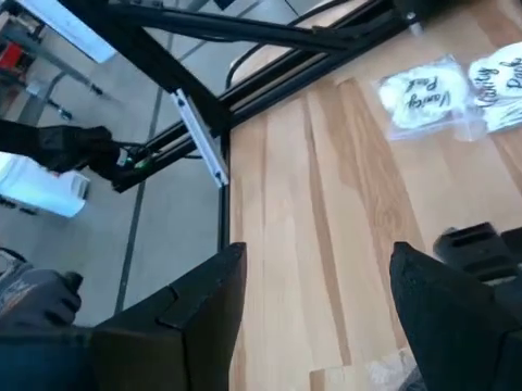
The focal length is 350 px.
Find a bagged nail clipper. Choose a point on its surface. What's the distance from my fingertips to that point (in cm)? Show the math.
Where the fingertips would meet: pixel (318, 256), depth ≈ 10.9 cm
Bagged nail clipper: pixel (426, 97), depth ≈ 37.4 cm
Ahead = object depth - fingertip depth = 37.4 - 10.9 = 26.5 cm
Right of the fingertips ≈ 14.1 cm
Down from the fingertips ≈ -12.4 cm
Total distance = sqrt(ahead^2 + right^2 + down^2) = sqrt(26.5^2 + 14.1^2 + (-12.4)^2) = 32.5 cm
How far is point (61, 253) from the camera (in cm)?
253.1
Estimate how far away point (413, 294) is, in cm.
8.8
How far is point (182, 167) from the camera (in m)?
2.14
